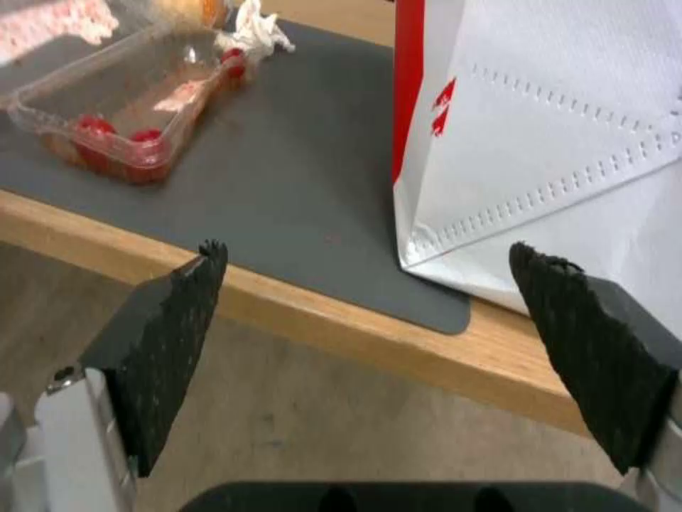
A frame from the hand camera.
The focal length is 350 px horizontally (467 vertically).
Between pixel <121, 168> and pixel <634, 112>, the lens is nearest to pixel <634, 112>.
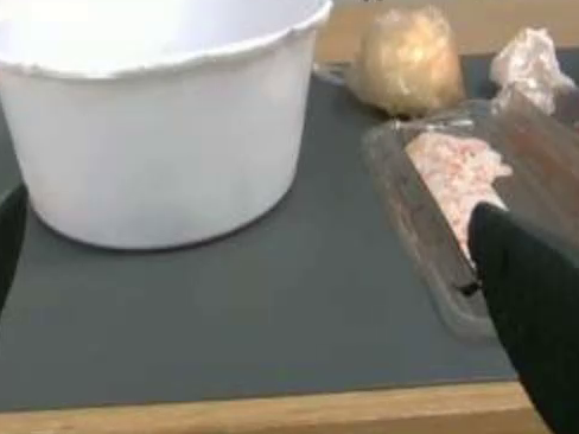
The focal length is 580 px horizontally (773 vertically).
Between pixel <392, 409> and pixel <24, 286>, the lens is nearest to pixel <392, 409>.
